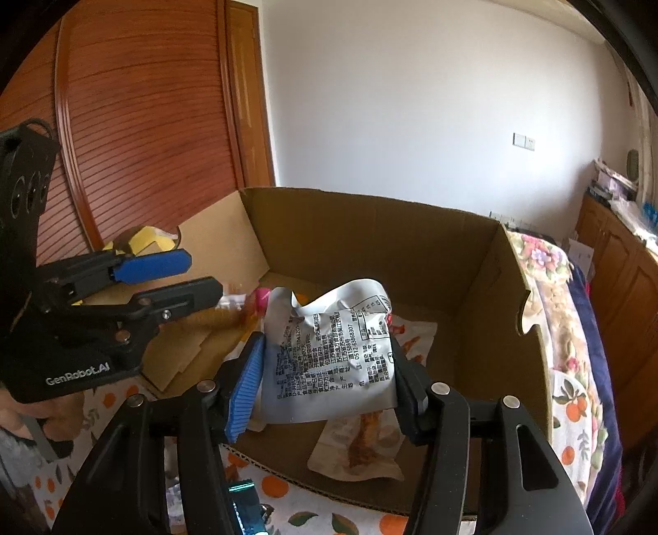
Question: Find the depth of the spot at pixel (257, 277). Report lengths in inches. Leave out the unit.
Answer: 13.1

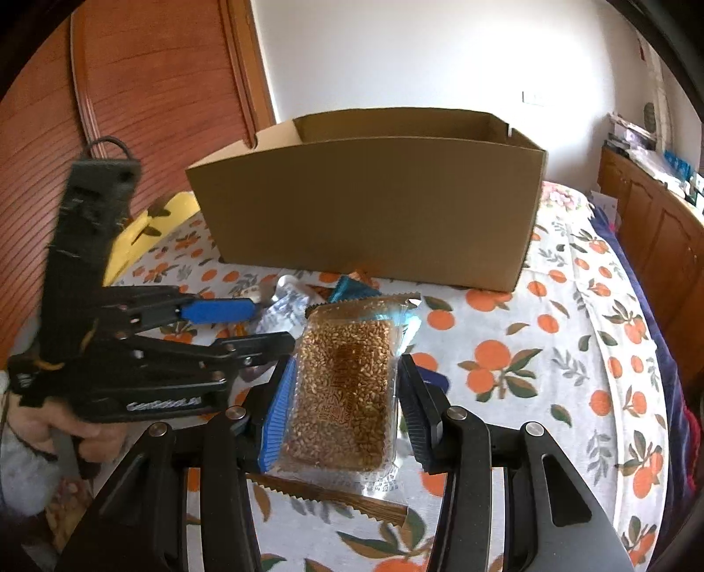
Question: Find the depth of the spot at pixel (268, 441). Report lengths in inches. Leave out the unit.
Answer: 2.8

